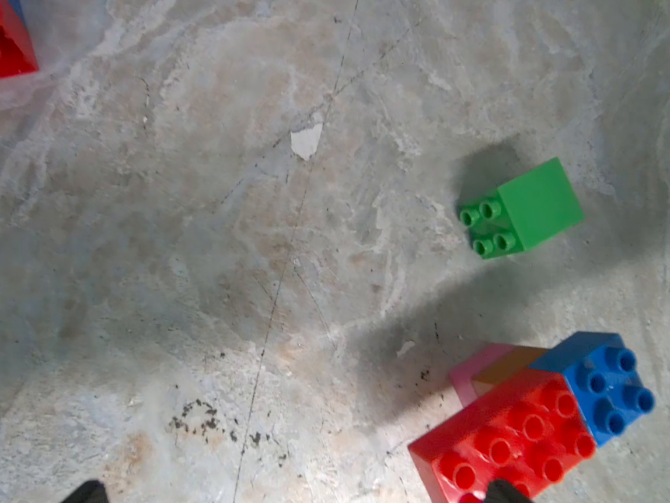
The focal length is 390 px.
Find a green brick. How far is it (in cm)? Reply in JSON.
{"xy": [530, 208], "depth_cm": 19.0}
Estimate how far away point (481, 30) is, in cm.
23.3
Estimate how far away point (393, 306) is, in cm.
20.7
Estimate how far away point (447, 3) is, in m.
0.230
